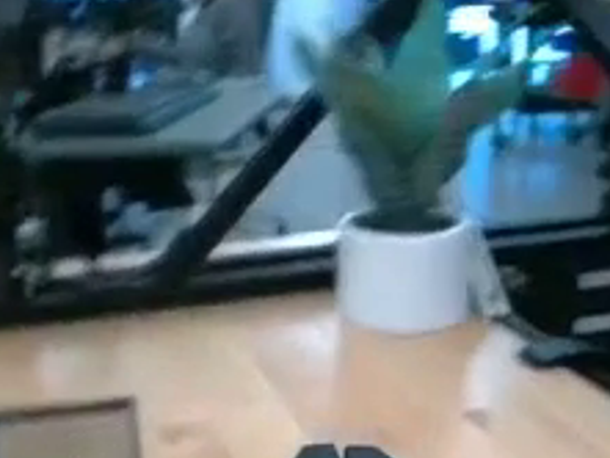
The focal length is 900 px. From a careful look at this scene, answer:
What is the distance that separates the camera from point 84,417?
42.3 centimetres

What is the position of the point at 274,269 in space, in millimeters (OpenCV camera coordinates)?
(-27, 35, 752)

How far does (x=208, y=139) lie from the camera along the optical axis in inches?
44.36

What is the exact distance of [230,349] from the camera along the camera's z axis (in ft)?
2.070

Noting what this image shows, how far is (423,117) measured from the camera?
0.631 m

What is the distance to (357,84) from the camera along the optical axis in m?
0.618

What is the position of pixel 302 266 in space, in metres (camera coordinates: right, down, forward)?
(-0.004, 0.033, 0.757)

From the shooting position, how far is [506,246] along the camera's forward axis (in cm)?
79.2

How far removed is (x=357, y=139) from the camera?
2.110ft

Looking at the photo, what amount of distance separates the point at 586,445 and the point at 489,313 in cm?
19.9

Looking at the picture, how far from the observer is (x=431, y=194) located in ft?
2.169

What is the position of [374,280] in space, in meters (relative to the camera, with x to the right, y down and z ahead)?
(0.048, 0.038, 0.647)

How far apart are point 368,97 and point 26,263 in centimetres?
30.0

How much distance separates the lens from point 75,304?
69.1 cm

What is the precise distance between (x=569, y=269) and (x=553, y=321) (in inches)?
1.93
